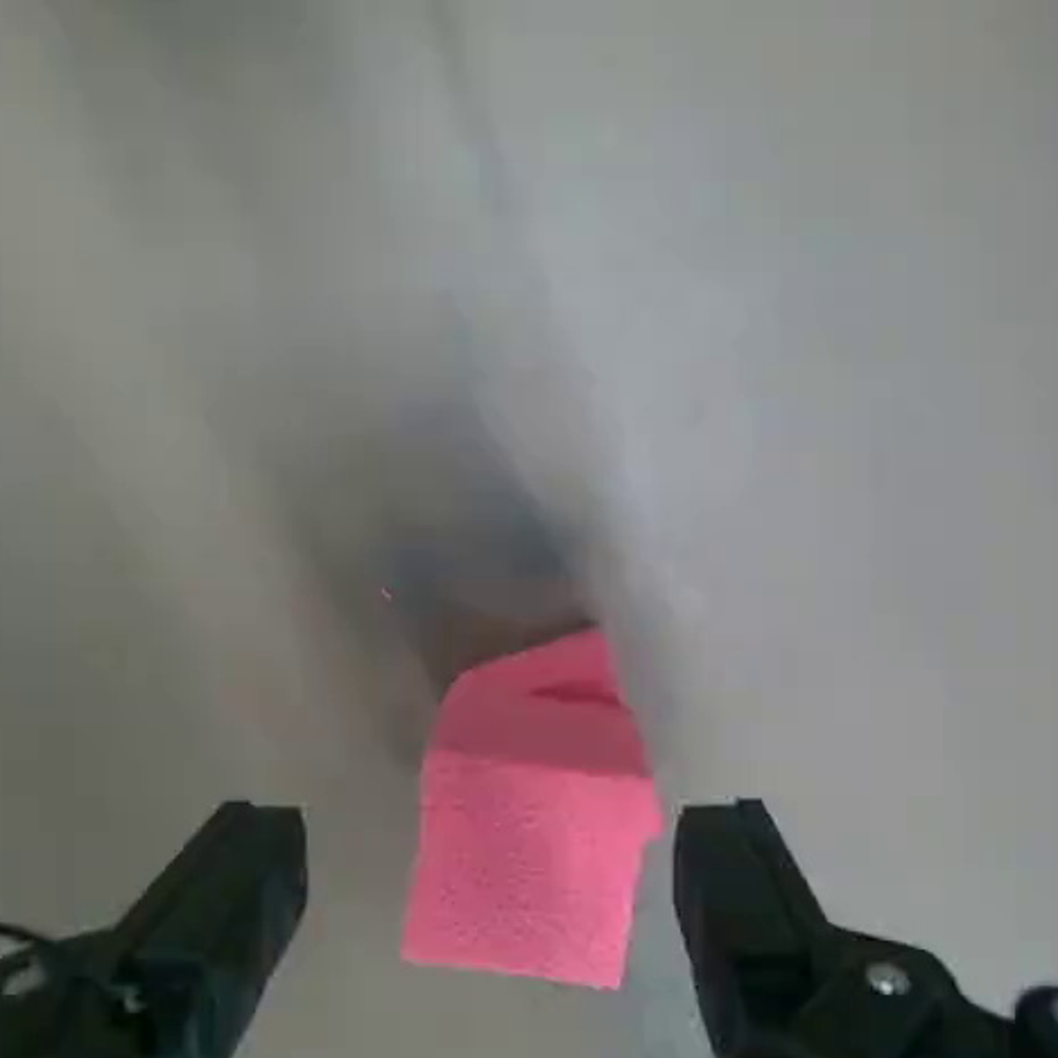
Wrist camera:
[request] is the small red-pink rectangular block thinner than 15 cm across
[reply] Yes
[request] Please report the distance between the lens and the small red-pink rectangular block. Use centimetres.
[reply] 22.9 cm
